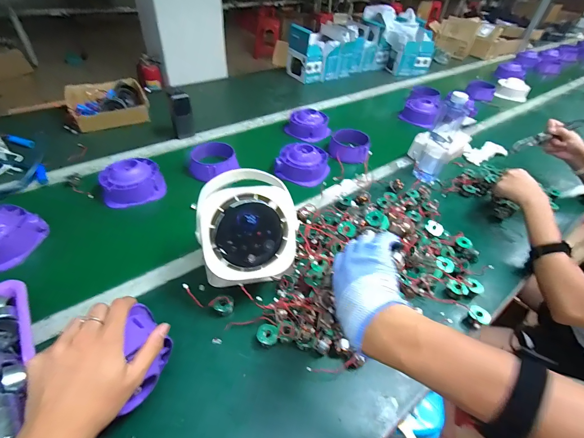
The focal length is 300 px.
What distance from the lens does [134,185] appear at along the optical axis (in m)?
0.683

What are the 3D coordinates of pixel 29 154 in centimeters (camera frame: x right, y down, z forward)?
(-69.7, -17.3, 78.8)

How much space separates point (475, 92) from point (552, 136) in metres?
0.687

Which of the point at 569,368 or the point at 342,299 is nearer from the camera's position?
the point at 342,299

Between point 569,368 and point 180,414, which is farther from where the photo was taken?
point 569,368

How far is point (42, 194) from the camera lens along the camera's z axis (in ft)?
2.289

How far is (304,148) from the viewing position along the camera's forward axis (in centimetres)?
80.0

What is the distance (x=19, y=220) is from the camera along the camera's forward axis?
1.871 ft

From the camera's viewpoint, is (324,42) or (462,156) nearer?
(462,156)

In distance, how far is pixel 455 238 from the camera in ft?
2.066

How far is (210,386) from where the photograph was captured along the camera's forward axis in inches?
16.72

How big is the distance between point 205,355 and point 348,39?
1292 mm

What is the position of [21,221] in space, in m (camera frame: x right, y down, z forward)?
(-0.515, 0.006, 0.565)

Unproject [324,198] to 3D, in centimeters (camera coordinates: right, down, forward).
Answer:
(7.9, -5.0, 73.1)

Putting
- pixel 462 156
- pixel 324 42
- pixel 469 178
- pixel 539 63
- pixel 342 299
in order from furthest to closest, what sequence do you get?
1. pixel 539 63
2. pixel 324 42
3. pixel 462 156
4. pixel 469 178
5. pixel 342 299

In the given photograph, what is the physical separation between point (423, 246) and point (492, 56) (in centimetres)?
183.3

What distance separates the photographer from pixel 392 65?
146.3cm

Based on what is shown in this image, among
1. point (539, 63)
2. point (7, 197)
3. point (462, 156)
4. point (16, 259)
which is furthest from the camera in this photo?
point (539, 63)

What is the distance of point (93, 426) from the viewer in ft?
0.899

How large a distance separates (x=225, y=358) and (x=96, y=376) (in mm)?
195

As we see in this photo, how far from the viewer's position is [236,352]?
45.9 centimetres

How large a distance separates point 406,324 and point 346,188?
523 millimetres

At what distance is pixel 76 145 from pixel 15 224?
1.097 feet
